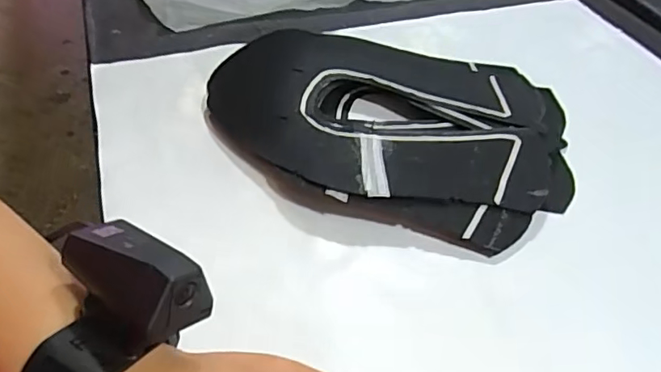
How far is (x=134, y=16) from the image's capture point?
0.516 meters

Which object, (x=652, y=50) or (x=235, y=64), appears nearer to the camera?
(x=235, y=64)

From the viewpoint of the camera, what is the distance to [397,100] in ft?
1.386

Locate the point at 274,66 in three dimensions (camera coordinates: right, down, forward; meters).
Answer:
(-0.045, -0.095, 0.430)

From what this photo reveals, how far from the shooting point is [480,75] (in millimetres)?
446

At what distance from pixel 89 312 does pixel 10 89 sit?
1698 mm

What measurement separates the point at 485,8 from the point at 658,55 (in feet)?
0.582

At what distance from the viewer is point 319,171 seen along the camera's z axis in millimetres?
350

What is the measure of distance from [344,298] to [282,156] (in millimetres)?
106

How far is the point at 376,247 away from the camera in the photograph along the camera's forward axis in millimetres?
343

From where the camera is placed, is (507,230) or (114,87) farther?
(114,87)

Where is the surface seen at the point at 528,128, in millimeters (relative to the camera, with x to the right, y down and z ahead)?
(143, -41, 390)

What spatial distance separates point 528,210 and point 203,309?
0.755 feet

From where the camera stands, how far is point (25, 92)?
5.293 ft

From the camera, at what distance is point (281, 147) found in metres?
0.374

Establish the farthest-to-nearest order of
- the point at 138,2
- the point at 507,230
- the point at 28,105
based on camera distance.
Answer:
the point at 28,105, the point at 138,2, the point at 507,230

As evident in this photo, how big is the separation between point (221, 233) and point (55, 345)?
139 millimetres

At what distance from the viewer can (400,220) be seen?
350 millimetres

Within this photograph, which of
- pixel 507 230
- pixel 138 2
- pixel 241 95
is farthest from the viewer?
pixel 138 2

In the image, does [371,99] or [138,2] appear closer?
[371,99]

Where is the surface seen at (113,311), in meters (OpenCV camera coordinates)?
(-0.089, 0.051, 0.221)

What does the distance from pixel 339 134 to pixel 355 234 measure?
0.077 meters

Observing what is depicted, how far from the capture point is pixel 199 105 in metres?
0.423
